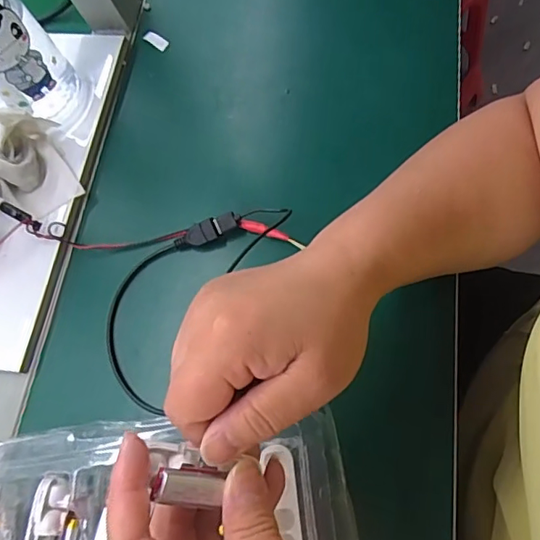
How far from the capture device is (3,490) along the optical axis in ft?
1.09

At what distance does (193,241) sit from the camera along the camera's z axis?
401 mm

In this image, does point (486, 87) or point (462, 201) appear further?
point (486, 87)

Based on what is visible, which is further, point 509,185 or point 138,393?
point 138,393

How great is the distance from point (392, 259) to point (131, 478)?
0.525 feet

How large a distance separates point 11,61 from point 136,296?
7.41 inches

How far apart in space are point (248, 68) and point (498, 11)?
1054 mm

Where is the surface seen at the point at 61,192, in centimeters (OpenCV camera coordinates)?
(-16.4, -6.3, 42.7)

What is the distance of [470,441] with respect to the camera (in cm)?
41.3

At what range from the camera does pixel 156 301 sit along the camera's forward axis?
0.40 meters

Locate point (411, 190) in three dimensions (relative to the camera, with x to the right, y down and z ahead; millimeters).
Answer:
(83, -47, 294)

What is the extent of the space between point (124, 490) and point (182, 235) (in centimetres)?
21.2

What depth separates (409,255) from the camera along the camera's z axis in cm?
28.2

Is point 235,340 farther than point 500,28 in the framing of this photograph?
No

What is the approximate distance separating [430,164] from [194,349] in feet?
0.61

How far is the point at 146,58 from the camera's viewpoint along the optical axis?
47.2cm

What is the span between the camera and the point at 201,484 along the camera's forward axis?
23.8cm

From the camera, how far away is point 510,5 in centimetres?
118.6

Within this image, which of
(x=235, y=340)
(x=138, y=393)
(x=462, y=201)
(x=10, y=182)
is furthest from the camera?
(x=10, y=182)

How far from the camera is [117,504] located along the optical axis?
22.5 centimetres

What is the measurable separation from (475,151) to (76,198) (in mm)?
307

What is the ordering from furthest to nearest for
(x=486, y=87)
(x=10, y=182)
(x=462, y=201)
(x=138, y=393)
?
1. (x=486, y=87)
2. (x=10, y=182)
3. (x=138, y=393)
4. (x=462, y=201)

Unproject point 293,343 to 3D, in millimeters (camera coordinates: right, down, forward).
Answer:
(11, 32, 231)
